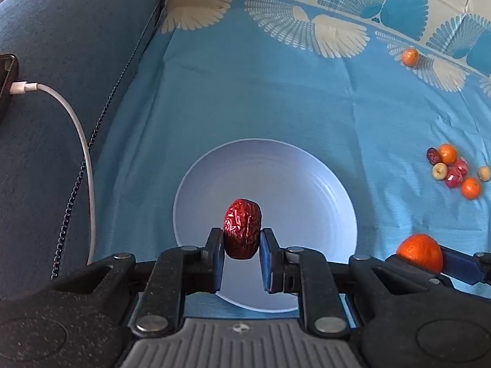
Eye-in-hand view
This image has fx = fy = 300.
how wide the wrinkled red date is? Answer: 1.7 cm
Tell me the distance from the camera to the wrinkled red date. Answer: 13.7 cm
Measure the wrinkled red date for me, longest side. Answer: 2.9 cm
